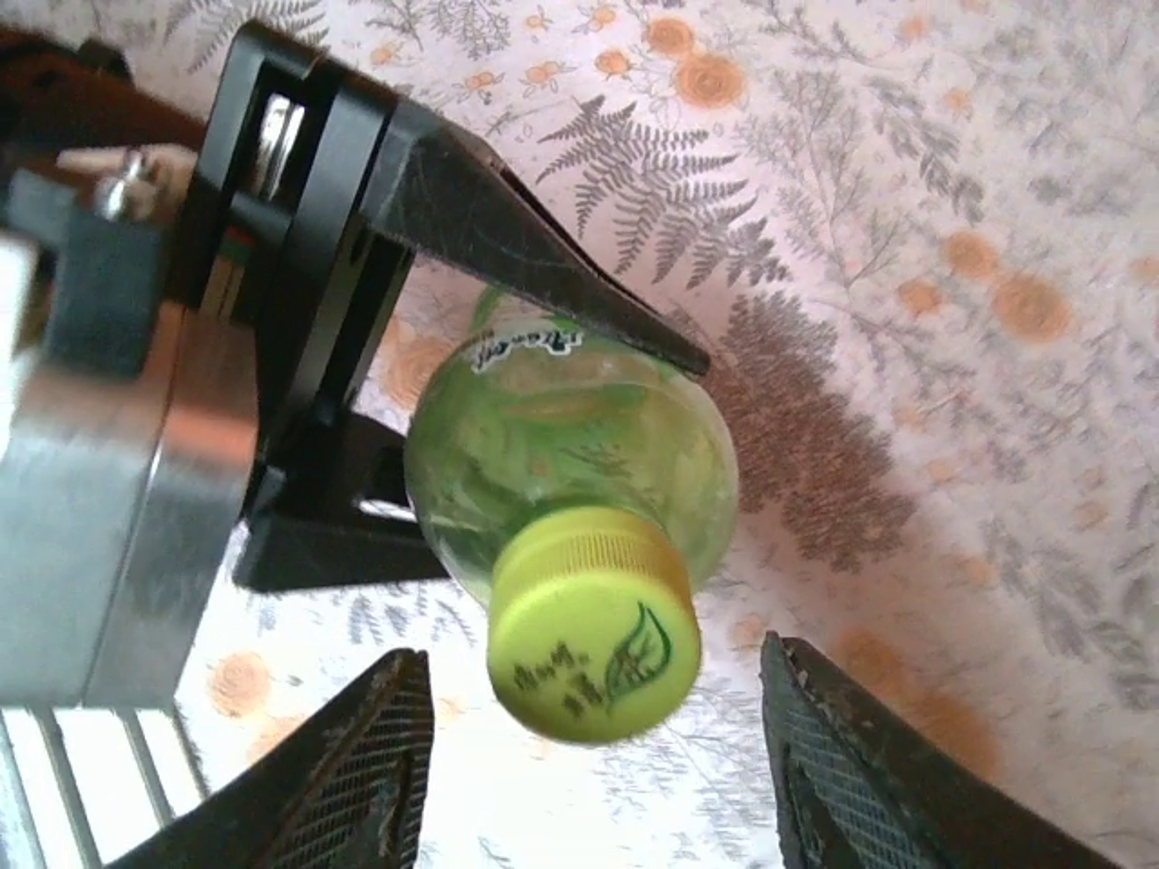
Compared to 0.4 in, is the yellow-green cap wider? Yes.
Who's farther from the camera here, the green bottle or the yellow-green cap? The green bottle.
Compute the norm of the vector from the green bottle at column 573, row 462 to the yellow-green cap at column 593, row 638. 1.4 in.
